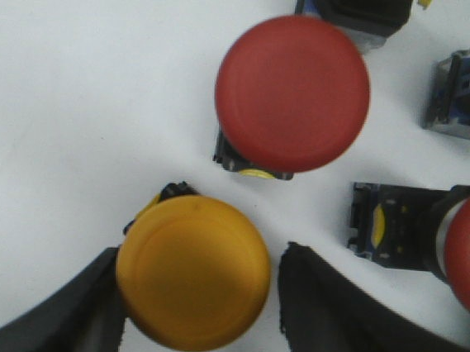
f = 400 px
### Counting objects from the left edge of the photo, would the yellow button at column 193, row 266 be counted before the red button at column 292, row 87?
yes

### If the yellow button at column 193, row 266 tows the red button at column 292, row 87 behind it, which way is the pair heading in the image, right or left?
left

